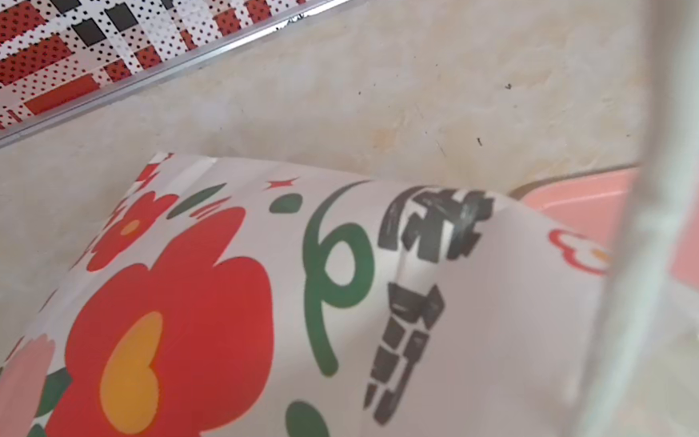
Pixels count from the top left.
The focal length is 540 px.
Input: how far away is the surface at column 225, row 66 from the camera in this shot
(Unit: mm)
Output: 455 mm
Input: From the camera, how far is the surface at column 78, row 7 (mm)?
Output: 452 mm
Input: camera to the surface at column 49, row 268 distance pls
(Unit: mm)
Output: 398 mm
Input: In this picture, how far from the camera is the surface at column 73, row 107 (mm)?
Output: 501 mm
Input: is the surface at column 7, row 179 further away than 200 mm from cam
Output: yes
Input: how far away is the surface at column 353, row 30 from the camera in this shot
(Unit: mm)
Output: 442 mm
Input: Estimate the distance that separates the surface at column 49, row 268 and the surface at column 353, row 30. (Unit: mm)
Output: 289 mm
